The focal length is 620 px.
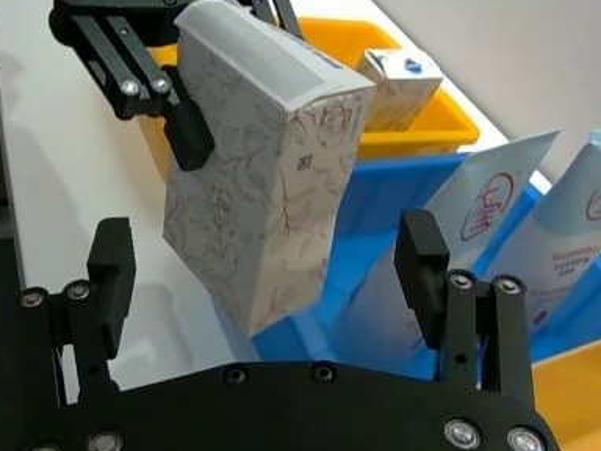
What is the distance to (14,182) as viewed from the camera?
1.349 feet

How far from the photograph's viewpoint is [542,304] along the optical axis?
0.39 meters

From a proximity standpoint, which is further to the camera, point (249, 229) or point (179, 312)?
point (179, 312)

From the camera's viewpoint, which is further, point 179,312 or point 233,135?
point 179,312

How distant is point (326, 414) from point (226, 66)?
0.11 m

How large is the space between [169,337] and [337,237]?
0.471ft

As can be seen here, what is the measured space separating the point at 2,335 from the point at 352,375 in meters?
1.04

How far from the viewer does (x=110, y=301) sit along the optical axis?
150 millimetres

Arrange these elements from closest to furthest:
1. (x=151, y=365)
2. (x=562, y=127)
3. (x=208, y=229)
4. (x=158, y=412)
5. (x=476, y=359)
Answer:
(x=158, y=412) → (x=476, y=359) → (x=208, y=229) → (x=151, y=365) → (x=562, y=127)

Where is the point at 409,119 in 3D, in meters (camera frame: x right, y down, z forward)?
(0.084, -0.084, 0.487)

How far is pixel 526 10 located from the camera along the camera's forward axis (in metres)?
0.62

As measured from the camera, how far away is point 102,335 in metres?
0.14

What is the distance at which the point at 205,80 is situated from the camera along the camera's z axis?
193 millimetres

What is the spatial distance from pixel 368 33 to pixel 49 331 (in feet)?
1.58

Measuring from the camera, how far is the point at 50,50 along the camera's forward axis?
52.8 cm

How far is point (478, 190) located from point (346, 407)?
0.568ft

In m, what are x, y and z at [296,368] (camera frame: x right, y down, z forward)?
(-0.001, 0.030, 0.133)

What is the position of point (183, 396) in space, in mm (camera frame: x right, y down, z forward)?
(-24, 34, 126)

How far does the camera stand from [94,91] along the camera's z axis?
0.51m

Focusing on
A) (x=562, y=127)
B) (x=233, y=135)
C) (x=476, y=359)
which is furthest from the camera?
(x=562, y=127)

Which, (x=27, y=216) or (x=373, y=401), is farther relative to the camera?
(x=27, y=216)

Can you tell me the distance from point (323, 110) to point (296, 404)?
3.34 inches

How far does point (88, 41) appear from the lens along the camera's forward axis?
0.642 feet
